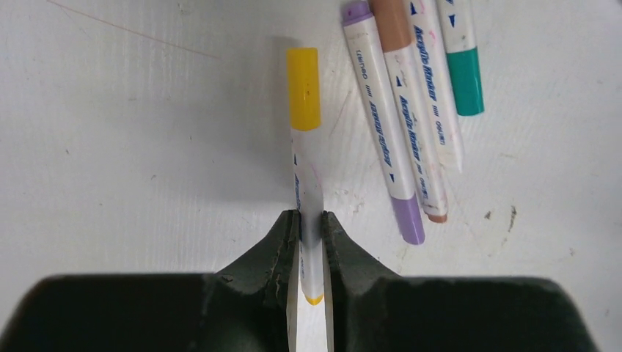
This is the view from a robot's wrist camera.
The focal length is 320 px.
[INFO] measured depth of the purple marker located at <385, 132> (inches): 5.9
[INFO] measured depth of the point at <350, 49> (inches): 5.4
[INFO] measured depth of the brown marker located at <411, 110> (inches): 5.7
[INFO] measured depth of the white desk located at <132, 147> (inches): 5.7
[INFO] measured depth of the yellow-capped marker located at <306, 139> (inches): 5.0
